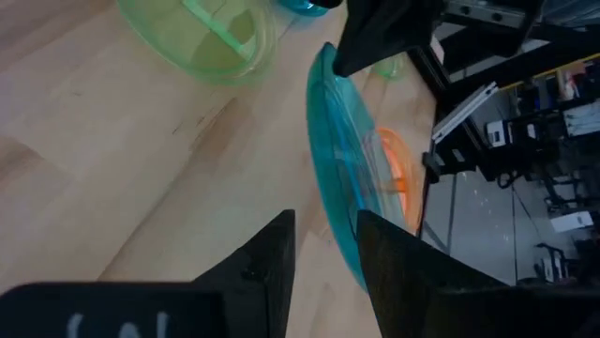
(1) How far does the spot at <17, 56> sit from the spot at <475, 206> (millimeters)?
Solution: Approximately 3549 mm.
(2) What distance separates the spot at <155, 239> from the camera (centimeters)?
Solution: Approximately 21.4 cm.
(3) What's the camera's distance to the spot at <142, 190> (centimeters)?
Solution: Approximately 21.5 cm.
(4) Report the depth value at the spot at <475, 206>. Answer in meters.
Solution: Approximately 3.109 m.
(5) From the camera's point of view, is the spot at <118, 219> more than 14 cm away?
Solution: Yep.
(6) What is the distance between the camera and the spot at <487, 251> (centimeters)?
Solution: Approximately 307.6 cm.
